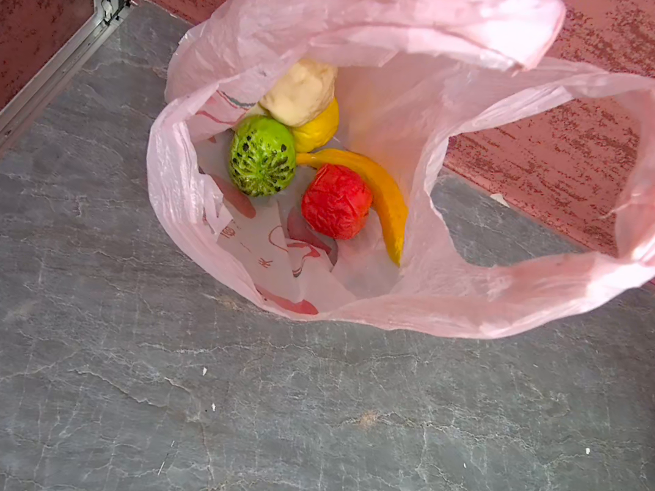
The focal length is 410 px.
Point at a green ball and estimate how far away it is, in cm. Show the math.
Location: (263, 153)
Endpoints: (229, 156), (295, 156)
Apparent span = 295 - 229 = 66 px
Physical span: about 6.4 cm
Depth = focal length * physical span / apparent span = 410 * 6.4 / 66 = 39.8 cm
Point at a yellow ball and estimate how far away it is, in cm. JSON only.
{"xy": [311, 140], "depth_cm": 45.8}
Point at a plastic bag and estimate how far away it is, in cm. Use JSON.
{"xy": [434, 31], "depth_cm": 10.3}
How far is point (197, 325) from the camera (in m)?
0.36
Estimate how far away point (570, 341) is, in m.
0.52
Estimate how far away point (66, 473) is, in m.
0.29
